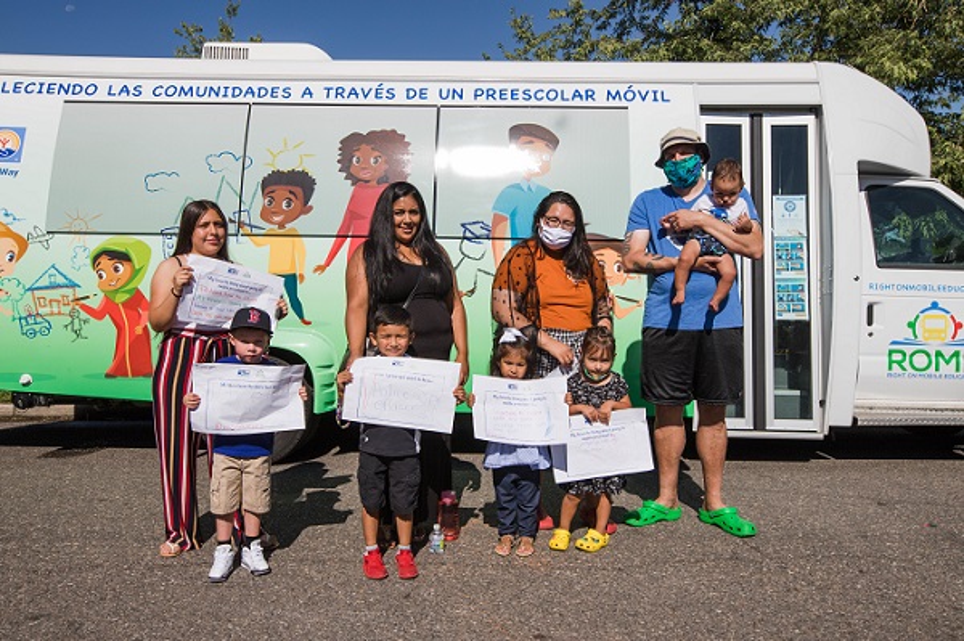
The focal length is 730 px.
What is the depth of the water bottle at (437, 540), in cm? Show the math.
Edge pixels: (438, 524), (435, 553)
True span ≈ 15.2 cm
Apparent span = √((438 − 435)² + (553 − 524)²) = 29 px
Distance from the camera = focal length × true span ÷ apparent span = 730 × 15.2 ÷ 29 = 382.6 cm
